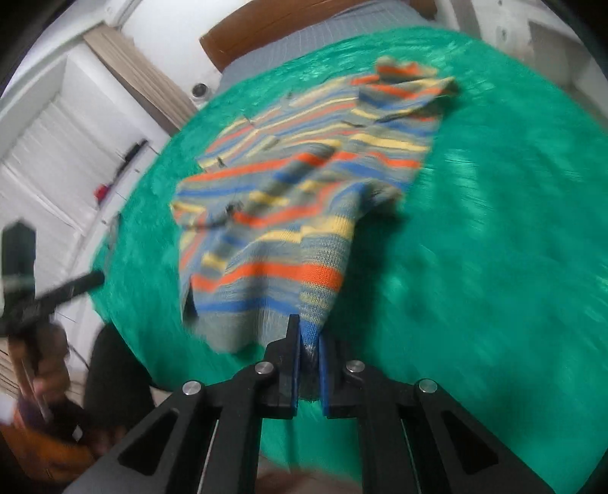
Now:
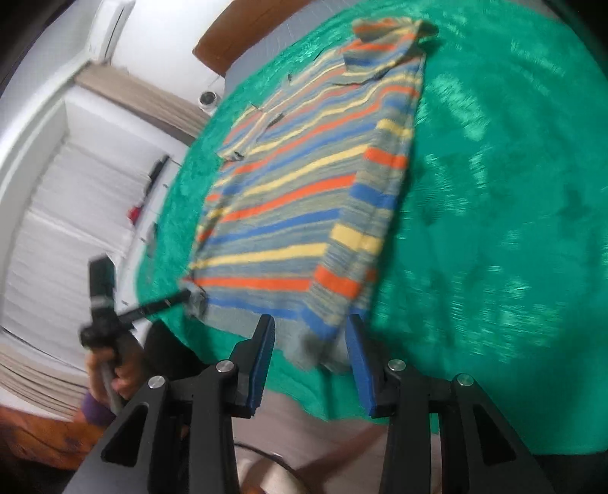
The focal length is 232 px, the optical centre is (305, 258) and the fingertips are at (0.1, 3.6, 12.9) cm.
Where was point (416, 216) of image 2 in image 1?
[403, 309]
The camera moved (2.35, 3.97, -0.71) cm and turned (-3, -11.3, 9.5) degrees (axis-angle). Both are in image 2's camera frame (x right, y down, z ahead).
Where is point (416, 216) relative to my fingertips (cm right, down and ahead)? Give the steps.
Same point in image 1: (403, 309)
Lens distortion: too large to triangulate
Depth by eye ≈ 13.0 cm
Right of the camera ≈ 6.8 cm
Down from the camera ≈ -2.6 cm
Offset = (right, down, depth) - fingertips = (6.8, -2.6, 13.0) - (0.1, 3.6, 12.9) = (6.7, -6.2, 0.1) cm
Is that point where the fingertips would close? no
